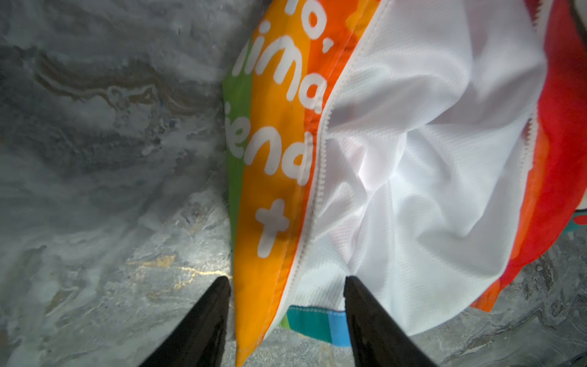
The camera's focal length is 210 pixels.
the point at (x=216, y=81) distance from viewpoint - 5 inches
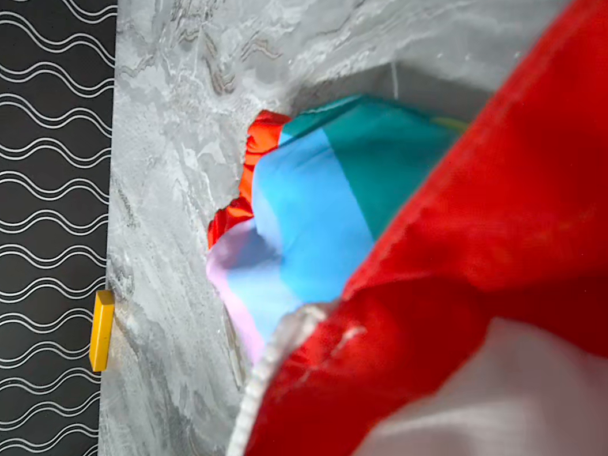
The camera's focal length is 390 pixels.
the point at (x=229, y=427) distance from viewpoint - 9 inches
